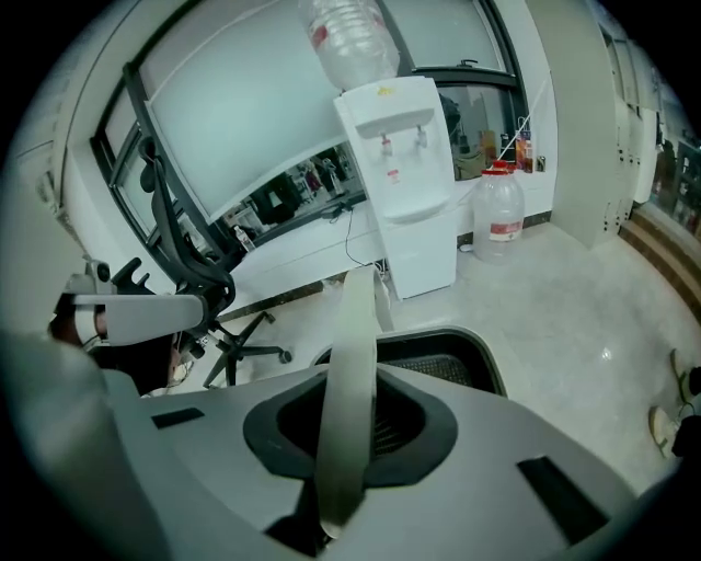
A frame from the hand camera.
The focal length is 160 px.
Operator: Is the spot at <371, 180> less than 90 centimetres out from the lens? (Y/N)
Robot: Y.
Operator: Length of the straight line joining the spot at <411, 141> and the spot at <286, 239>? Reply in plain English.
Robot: It's about 89.6 centimetres.
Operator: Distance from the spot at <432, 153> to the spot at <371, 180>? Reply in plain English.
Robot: About 21.0 centimetres apart.
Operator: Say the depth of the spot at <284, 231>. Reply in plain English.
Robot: Roughly 115.2 centimetres.
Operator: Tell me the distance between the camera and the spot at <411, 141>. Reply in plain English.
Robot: Approximately 39.1 centimetres.
